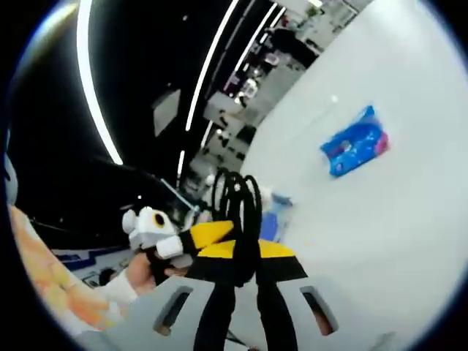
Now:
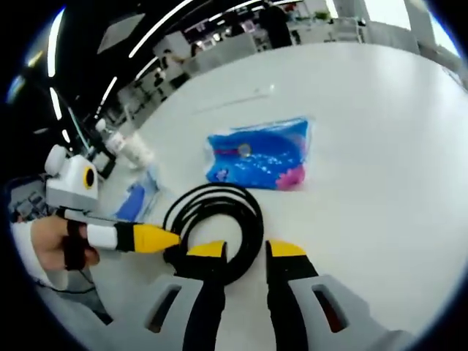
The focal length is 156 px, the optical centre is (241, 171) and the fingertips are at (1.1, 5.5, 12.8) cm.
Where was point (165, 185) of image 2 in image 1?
[296, 201]
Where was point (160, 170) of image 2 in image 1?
[285, 194]
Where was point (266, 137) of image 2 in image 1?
[354, 128]
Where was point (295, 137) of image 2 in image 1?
[369, 118]
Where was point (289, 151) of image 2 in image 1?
[372, 129]
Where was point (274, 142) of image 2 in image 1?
[361, 129]
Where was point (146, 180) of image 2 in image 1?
[274, 206]
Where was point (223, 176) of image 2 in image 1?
[340, 168]
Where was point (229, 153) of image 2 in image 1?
[337, 152]
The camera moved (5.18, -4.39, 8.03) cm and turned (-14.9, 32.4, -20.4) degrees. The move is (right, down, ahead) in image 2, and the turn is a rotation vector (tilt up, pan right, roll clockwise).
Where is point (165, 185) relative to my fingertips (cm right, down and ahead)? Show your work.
Match in image 1: (296, 201)
Lens distortion: too large to triangulate
Estimated depth ≈ 25.2 cm
Right of the camera ≈ -13.5 cm
Down from the camera ≈ 2.5 cm
From the fingertips = (right, down, depth) − fingertips = (-13.5, 2.5, 25.2) − (1.1, 5.5, 12.8) = (-14.6, -3.0, 12.4) cm
Would the fingertips close on that exact spot? no
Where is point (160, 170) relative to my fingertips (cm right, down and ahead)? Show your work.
Match in image 1: (285, 194)
Lens distortion: too large to triangulate
Estimated depth ≈ 29.4 cm
Right of the camera ≈ -16.9 cm
Down from the camera ≈ -0.3 cm
From the fingertips = (right, down, depth) − fingertips = (-16.9, -0.3, 29.4) − (1.1, 5.5, 12.8) = (-18.0, -5.8, 16.6) cm
Would the fingertips close on that exact spot? no
